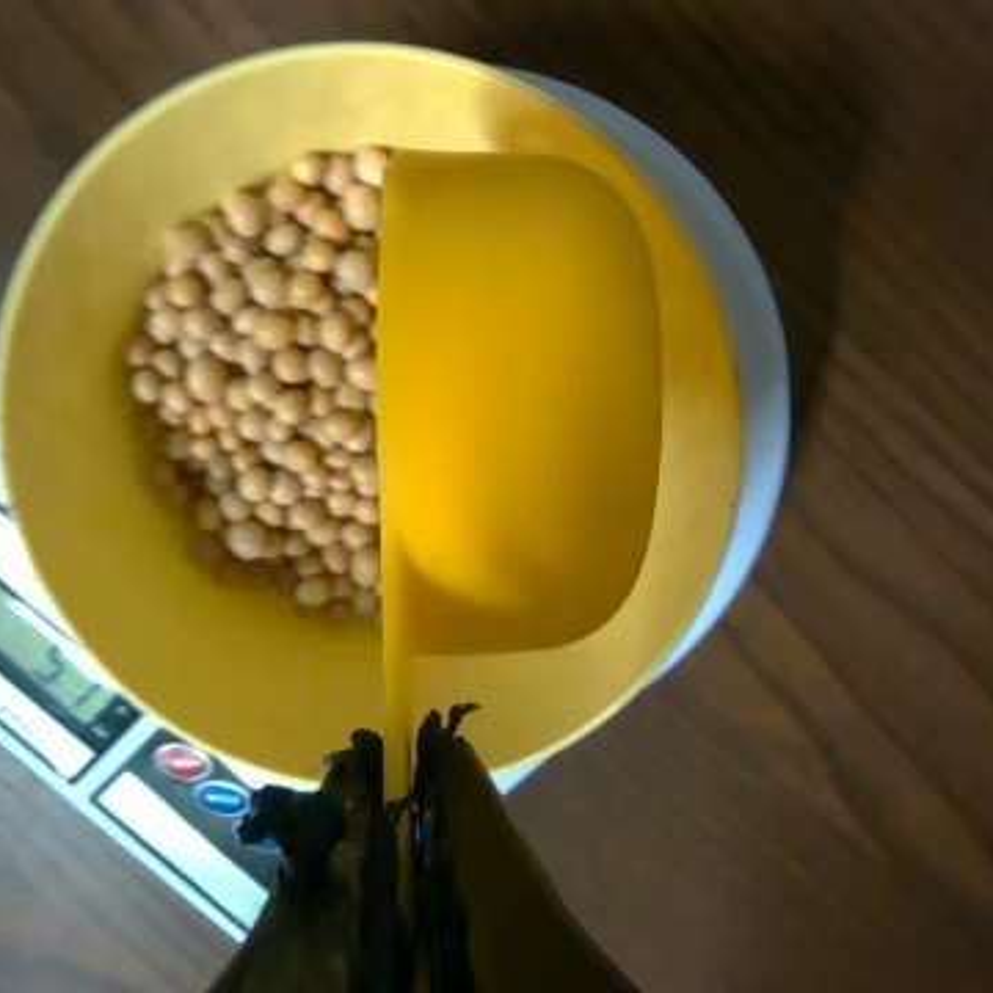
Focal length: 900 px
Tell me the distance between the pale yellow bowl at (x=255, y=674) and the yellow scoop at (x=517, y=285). Roughly 4.0 inches in a straight line.
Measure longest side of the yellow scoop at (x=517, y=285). Best guess, 2.2 inches.
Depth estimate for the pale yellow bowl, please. Roughly 6.7 inches from the viewpoint.
